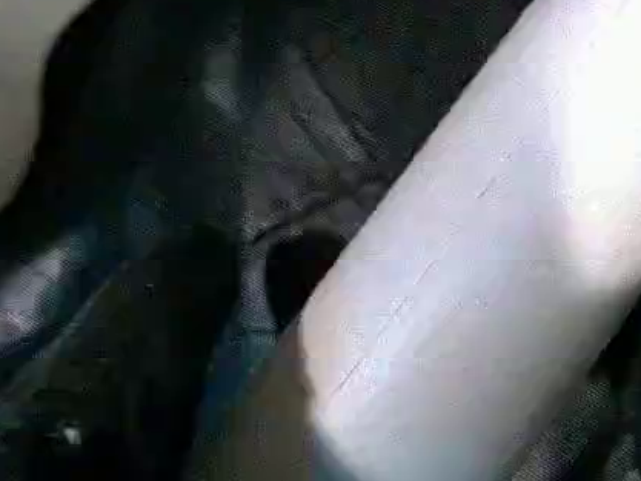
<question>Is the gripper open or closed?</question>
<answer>Can't tell from this view</answer>
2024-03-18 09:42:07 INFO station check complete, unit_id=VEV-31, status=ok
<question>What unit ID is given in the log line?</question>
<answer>VEV-31</answer>
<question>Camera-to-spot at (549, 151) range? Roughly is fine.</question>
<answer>Approximately 77mm.</answer>
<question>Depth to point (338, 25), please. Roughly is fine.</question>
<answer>121mm, roughly.</answer>
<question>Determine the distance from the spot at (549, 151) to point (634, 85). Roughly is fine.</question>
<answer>That's roughly 14mm.</answer>
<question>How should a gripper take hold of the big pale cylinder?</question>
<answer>Grip it squarely across its width with even pressure, so that it doesn't roll or slip.</answer>
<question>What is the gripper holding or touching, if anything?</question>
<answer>The view is too dark and blurry to tell whether the gripper is holding or touching anything.</answer>
